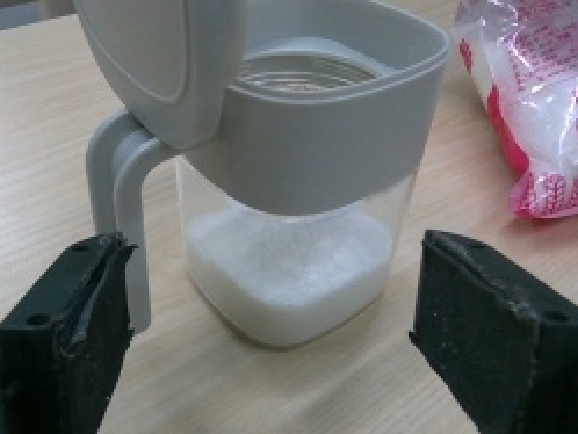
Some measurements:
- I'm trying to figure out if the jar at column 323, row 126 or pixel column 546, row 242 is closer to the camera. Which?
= jar at column 323, row 126
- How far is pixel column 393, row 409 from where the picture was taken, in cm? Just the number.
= 17.6
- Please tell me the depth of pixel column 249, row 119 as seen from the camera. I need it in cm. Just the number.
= 12.7
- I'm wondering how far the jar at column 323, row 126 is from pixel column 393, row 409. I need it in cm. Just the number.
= 10.5
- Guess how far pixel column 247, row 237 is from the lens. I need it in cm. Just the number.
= 15.9
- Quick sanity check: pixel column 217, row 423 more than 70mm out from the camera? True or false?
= true
